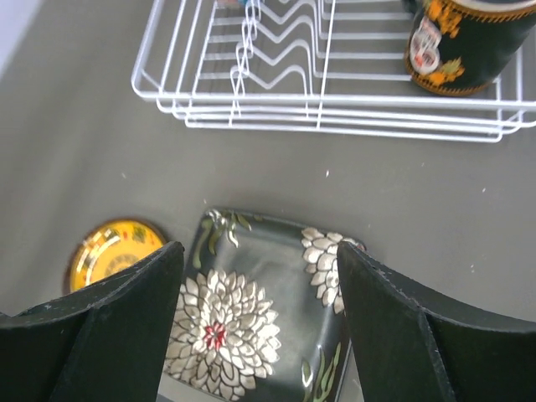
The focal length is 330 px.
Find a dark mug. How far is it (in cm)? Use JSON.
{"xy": [465, 42], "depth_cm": 29.4}
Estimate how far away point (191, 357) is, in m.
0.355
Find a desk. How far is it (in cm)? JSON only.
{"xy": [84, 151], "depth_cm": 48.0}
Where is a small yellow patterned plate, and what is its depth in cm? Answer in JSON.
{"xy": [113, 251], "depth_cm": 42.2}
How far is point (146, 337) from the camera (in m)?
0.102
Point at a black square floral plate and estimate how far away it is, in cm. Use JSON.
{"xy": [260, 327], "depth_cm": 35.9}
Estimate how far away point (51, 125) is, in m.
0.507
